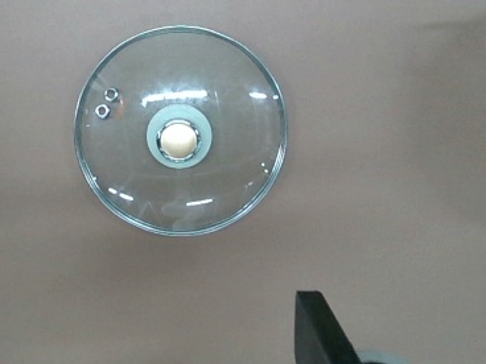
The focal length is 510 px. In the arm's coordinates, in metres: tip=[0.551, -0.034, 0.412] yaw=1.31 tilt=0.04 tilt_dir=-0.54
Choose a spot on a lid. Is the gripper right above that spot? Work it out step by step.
Lid: at (181, 114)
Where the gripper would land: (172, 124)
Gap right in the picture: about 0.009 m
Gap up in the picture: about 0.008 m
Picture right, in the arm's axes = (cos(yaw), sin(yaw)) = (cos(1.31), sin(1.31)) = (0.258, 0.966)
Picture up, in the arm's axes = (-sin(yaw), cos(yaw)) = (-0.966, 0.258)
Move = gap right * picture right + gap up * picture up = 0.009 * (0.258, 0.966) + 0.008 * (-0.966, 0.258) = (-0.005, 0.011) m
New position = tip + move = (0.551, -0.034) + (-0.005, 0.011) = (0.546, -0.023) m
Length of the move = sqrt((-0.005)^2 + 0.011^2) = 0.012 m
Lined up (within 0.02 m)? 0.012 < 0.02, so yes
